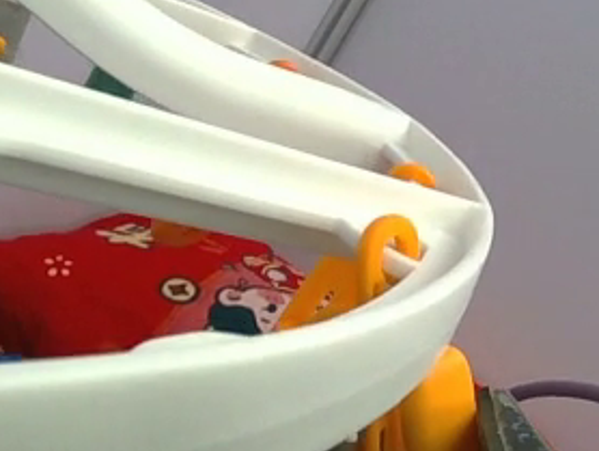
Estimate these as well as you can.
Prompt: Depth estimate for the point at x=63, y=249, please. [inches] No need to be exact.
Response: 32

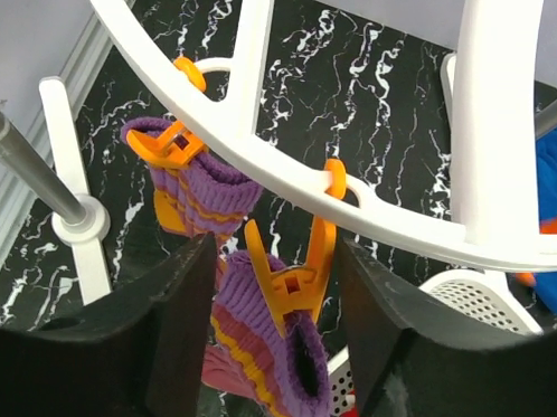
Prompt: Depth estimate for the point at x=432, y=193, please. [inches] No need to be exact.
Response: 24

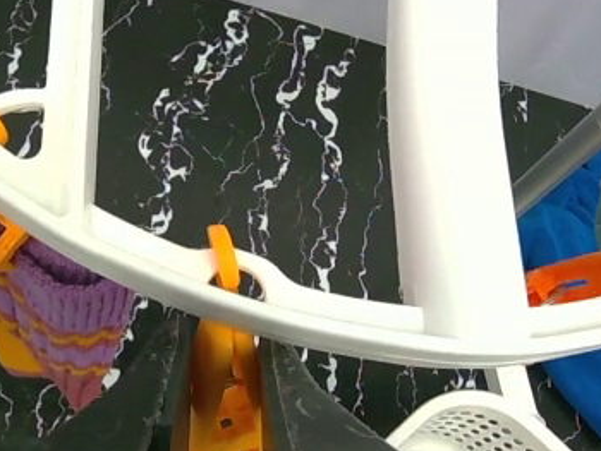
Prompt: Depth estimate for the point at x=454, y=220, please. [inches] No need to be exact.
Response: 5

